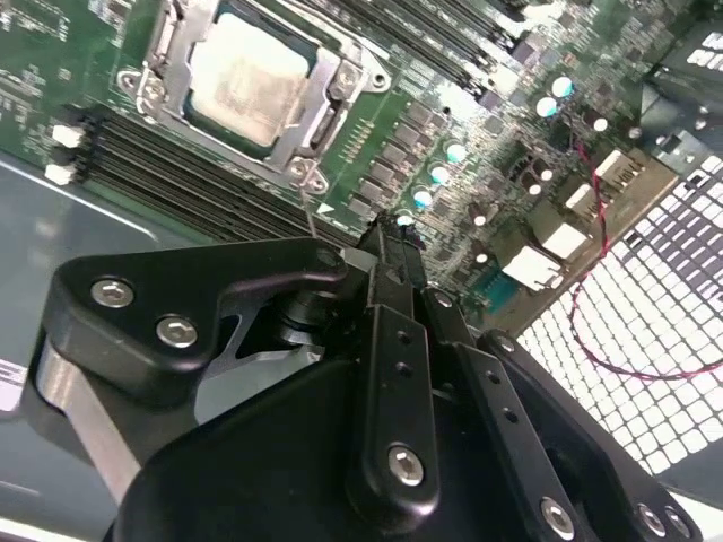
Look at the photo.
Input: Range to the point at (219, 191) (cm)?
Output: 21.9 cm
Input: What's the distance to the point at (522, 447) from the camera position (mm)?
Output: 75 mm
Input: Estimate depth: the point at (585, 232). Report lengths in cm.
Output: 20.0 cm
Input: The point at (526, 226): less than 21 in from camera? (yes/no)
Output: yes
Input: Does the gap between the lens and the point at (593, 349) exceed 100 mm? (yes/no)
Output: yes
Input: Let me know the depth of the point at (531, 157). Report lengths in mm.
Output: 197 mm
